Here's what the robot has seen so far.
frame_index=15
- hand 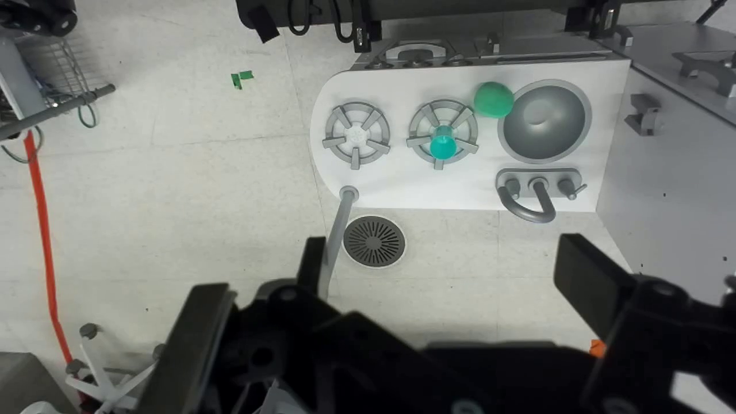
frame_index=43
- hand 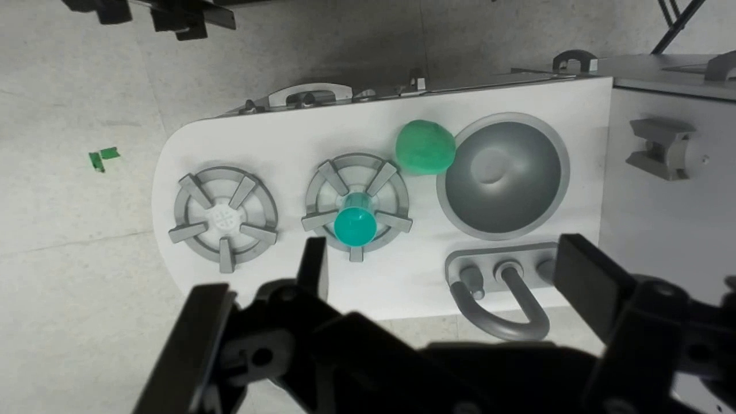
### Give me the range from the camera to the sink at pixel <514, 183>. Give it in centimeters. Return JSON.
{"answer_cm": 55.0}

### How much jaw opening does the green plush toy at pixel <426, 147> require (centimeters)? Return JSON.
{"answer_cm": 7.2}

